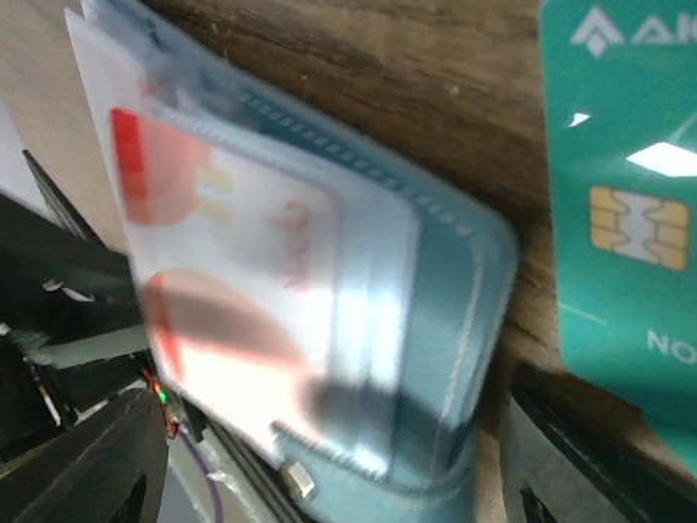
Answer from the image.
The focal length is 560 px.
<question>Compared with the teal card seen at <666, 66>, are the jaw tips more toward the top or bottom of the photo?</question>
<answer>Bottom</answer>
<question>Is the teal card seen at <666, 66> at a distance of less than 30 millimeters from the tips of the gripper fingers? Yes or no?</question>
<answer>No</answer>
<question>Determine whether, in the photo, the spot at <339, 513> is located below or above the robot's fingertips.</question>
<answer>Below</answer>
